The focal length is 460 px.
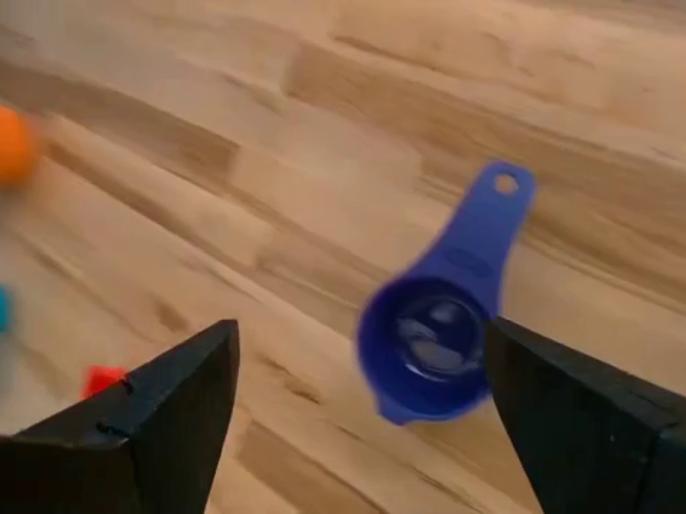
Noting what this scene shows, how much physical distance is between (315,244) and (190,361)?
0.789ft

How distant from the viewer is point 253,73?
1.102ft

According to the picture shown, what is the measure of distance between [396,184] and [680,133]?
14.6 cm

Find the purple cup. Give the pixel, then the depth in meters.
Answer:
(435, 331), 0.258 meters

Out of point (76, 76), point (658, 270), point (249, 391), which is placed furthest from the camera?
point (76, 76)

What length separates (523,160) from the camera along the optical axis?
262mm

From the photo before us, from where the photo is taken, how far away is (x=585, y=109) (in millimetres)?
249

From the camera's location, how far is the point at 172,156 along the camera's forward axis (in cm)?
37.0

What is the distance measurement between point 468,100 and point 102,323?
0.356 meters

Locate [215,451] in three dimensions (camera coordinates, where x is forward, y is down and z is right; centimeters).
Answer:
(8.7, 3.7, -2.4)

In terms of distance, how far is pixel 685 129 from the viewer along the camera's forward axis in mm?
232

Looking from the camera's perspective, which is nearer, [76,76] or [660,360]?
[660,360]

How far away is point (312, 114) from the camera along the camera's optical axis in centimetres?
31.7

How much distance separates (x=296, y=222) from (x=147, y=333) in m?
0.173

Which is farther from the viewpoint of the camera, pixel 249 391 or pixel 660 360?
pixel 249 391

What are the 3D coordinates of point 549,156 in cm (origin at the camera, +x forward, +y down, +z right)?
(25.7, -5.5, 11.2)

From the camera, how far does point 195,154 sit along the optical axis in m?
0.360

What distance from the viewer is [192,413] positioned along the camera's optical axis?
7.5cm
